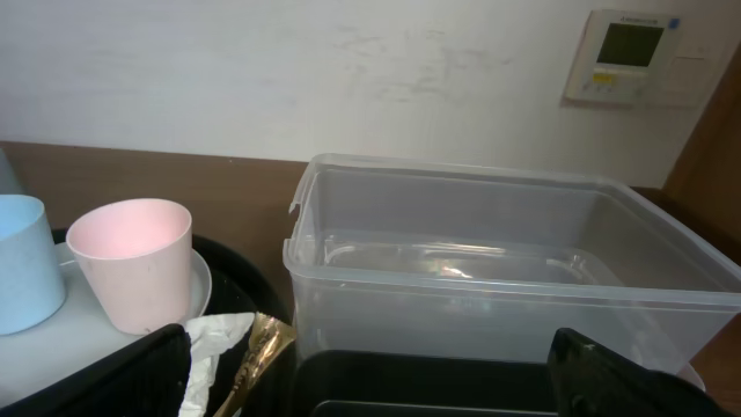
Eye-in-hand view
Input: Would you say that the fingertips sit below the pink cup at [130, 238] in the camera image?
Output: Yes.
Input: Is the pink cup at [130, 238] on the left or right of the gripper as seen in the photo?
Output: Left.
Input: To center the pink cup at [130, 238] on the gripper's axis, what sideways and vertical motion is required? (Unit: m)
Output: Left 0.187 meters; down 0.072 meters.
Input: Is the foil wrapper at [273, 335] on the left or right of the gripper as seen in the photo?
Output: Left.
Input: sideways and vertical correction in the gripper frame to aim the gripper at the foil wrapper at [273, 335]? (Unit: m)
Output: Left 0.062 meters; down 0.106 meters.
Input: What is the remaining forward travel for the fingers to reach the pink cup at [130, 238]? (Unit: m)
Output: Roughly 0.183 meters.
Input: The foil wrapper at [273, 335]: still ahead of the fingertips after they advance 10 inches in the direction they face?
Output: No.
